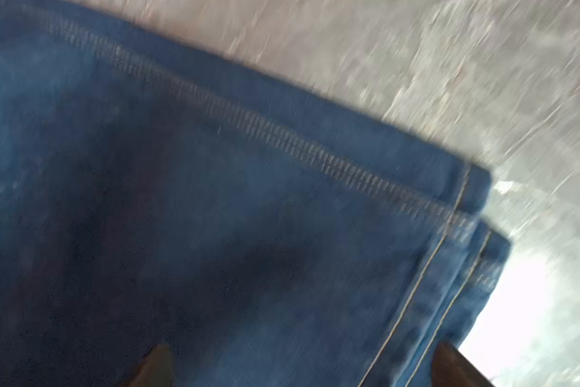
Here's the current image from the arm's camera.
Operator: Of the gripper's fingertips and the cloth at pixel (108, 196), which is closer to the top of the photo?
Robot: The cloth at pixel (108, 196)
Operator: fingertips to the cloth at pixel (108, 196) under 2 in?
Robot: No
